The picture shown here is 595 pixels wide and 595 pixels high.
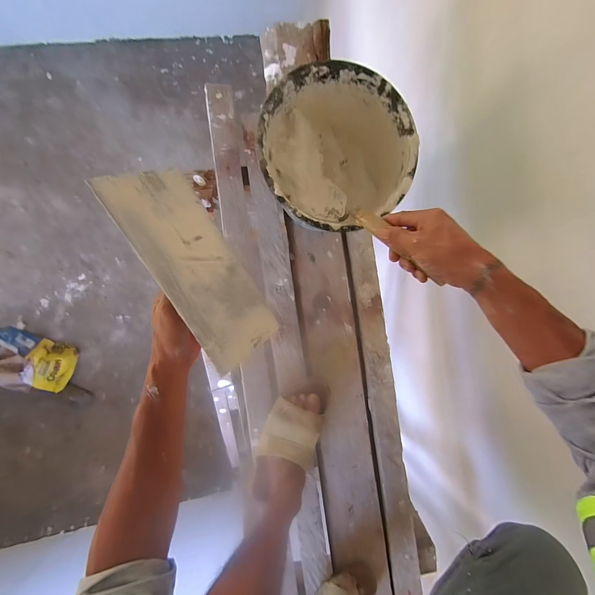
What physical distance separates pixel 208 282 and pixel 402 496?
2.094 ft

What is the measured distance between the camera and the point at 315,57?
0.612 m

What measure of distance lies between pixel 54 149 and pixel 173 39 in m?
0.987

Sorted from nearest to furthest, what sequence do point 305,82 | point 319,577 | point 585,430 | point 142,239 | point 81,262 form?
point 585,430, point 142,239, point 305,82, point 319,577, point 81,262

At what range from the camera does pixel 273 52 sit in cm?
60.5

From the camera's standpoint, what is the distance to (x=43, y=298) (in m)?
1.586

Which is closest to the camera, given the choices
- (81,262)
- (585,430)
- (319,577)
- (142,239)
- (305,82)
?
(585,430)

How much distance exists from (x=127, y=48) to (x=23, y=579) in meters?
2.839

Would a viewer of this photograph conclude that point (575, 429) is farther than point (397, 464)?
No

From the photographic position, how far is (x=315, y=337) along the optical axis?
1.980 ft

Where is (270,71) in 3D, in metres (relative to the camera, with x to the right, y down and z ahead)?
(-0.061, -0.504, 0.616)

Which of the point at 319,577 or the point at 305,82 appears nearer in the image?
the point at 305,82

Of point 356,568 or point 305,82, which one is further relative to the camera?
point 356,568

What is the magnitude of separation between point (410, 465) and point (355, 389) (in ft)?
2.307

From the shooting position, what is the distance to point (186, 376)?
0.350m

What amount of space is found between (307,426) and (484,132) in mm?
682

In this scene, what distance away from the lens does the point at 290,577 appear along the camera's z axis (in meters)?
0.610

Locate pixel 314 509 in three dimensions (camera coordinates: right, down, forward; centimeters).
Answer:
(3.5, 44.9, 58.3)

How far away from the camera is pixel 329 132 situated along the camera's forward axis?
0.561 meters

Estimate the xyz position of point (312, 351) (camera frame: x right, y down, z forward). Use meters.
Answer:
(0.034, 0.117, 0.601)

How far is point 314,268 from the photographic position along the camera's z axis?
1.997 feet

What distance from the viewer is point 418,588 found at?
1.993 ft
